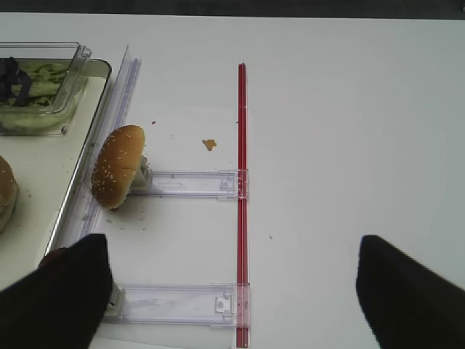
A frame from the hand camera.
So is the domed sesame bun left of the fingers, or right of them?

Left.

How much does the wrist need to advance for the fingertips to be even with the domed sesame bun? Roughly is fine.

0.20 m.

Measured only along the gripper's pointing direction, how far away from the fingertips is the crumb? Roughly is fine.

0.33 m.

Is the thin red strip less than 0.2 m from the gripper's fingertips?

No.

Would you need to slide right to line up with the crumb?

No.

